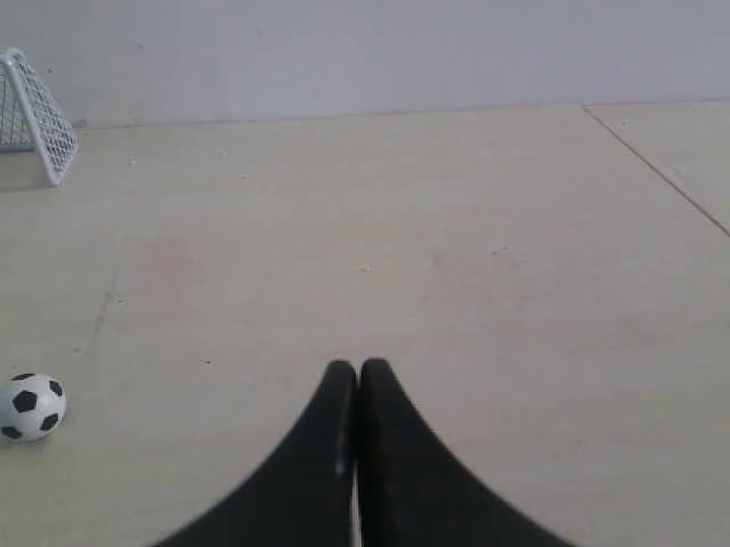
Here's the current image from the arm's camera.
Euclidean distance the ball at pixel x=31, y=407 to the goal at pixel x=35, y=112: 32.7 centimetres
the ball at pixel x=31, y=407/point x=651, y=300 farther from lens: point x=651, y=300
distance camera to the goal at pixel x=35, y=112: 51.8 centimetres
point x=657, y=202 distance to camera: 51.5 centimetres
